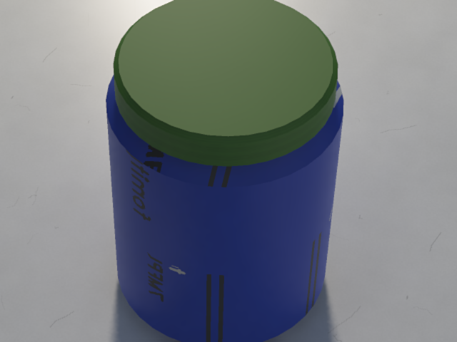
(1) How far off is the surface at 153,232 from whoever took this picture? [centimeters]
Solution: 49.8
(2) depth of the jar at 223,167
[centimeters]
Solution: 46.6
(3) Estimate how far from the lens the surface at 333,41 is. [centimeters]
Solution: 67.5
